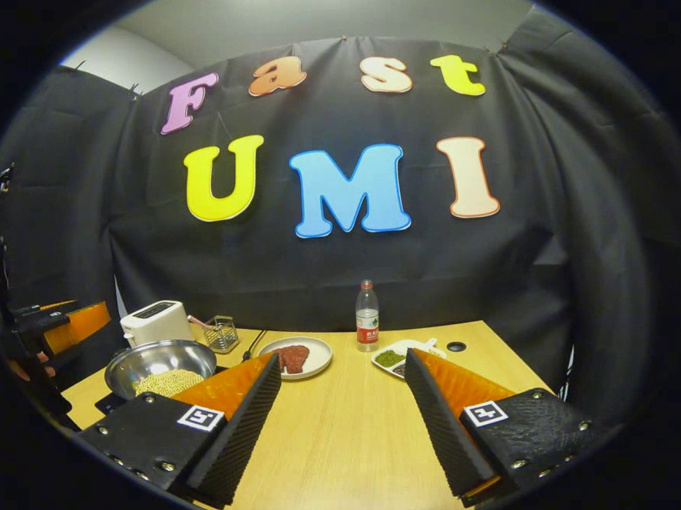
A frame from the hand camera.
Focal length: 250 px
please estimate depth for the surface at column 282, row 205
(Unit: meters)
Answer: 0.741 meters
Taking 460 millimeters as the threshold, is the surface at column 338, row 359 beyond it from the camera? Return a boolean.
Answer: True
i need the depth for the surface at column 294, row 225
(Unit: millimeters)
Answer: 744 millimeters
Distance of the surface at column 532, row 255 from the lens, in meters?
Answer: 0.626 meters
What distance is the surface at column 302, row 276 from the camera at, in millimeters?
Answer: 760 millimeters
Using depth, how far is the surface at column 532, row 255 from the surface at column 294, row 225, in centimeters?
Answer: 78.7 centimeters
